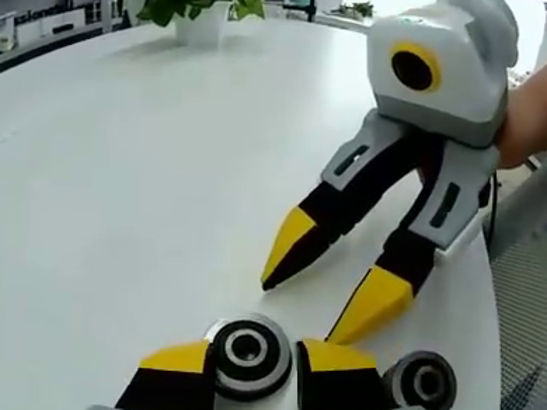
Q: Distance, the spot at (x=121, y=247) to the spot at (x=226, y=240), in millimeters? Leave out the unit.
A: 73
Q: Is the camera closer to the spot at (x=226, y=240) than to the spot at (x=31, y=113)? (Y/N)
A: Y
Q: what is distance of the spot at (x=121, y=247) to the camera
(Unit: millimeters) Leave out the unit.
A: 181
